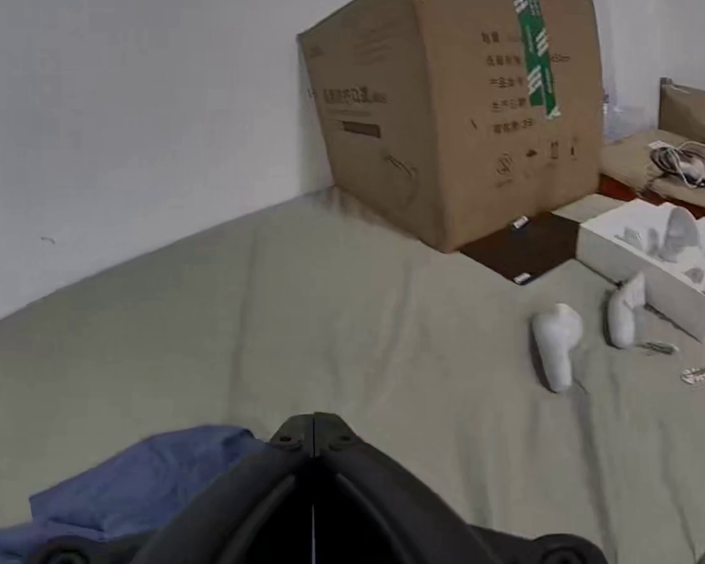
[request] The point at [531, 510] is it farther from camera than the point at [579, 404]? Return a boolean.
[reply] false
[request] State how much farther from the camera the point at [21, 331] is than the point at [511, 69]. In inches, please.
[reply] 6.2
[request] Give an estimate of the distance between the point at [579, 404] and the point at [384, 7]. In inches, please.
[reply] 25.4
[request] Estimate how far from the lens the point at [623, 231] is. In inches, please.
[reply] 18.7
